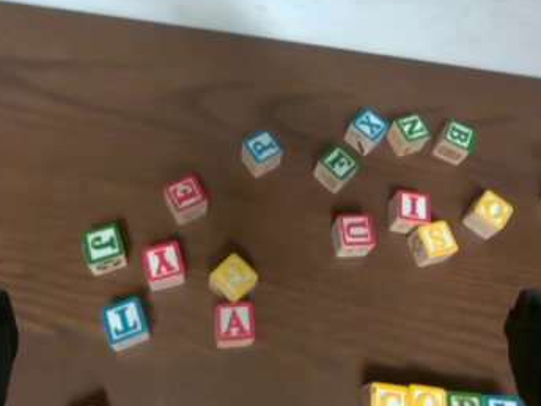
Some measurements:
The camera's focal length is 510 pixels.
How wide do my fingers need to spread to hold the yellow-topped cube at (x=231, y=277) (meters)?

~0.034 meters

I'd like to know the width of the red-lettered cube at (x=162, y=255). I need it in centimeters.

~3.2 centimeters

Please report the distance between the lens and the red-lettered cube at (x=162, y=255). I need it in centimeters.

~43.1 centimeters

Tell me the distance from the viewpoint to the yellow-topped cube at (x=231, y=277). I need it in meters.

~0.429 meters

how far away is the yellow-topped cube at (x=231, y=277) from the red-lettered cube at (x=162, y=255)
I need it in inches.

~2.4 inches

